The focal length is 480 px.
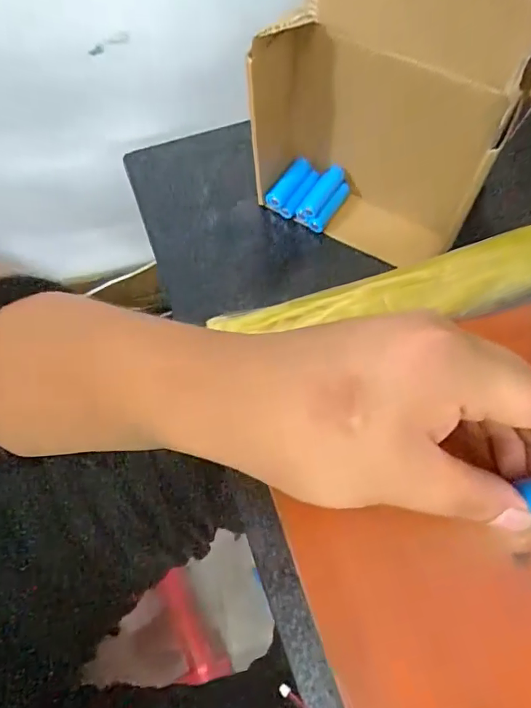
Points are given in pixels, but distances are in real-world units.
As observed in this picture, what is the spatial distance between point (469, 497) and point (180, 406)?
112 millimetres

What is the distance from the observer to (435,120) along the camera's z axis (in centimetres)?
37.7

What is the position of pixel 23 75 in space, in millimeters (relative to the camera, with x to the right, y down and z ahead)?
(-311, -360, 638)

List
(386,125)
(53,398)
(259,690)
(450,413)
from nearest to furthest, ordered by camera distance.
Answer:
(450,413)
(53,398)
(386,125)
(259,690)

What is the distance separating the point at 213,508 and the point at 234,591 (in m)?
0.50

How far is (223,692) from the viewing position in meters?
0.42

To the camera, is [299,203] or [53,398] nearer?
[53,398]

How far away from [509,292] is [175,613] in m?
0.86

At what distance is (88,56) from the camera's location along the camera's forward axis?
0.59m

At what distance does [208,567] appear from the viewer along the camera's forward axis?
90.1 centimetres

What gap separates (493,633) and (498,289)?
16.2cm

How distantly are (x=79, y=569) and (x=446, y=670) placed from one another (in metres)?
0.35

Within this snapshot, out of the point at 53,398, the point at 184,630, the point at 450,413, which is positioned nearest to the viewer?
the point at 450,413

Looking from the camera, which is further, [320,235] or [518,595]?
[320,235]

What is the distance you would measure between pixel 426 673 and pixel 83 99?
730mm

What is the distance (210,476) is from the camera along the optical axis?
470mm

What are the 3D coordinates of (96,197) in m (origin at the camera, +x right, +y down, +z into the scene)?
(-0.277, -0.258, 0.811)

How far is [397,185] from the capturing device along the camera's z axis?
0.43 m

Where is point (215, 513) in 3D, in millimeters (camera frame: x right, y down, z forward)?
(-47, 155, 475)

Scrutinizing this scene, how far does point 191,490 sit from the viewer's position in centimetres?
47.0

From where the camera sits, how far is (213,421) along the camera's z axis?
7.26 inches

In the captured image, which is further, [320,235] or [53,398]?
[320,235]

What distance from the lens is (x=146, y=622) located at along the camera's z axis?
0.88 metres
